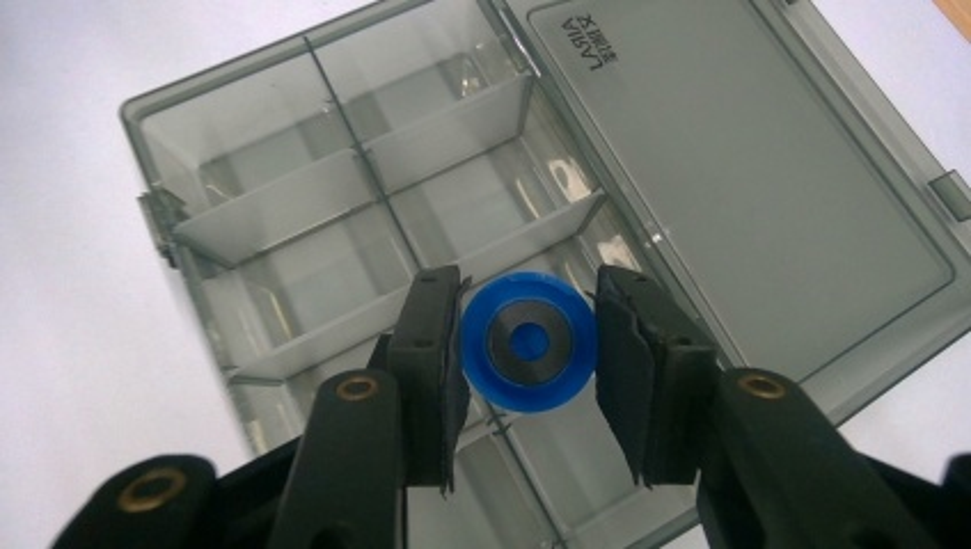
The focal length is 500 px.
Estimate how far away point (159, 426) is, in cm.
17.7
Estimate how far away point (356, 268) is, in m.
0.193
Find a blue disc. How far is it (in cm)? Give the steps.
Location: (527, 316)
Edges: (529, 273), (529, 410)
Size in pixels = 410 − 273 = 137 px
Real size ≈ 2.5 cm
Depth = focal length × real size / size in pixels = 500 × 2.5 / 137 = 9.1 cm
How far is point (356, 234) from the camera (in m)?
0.196
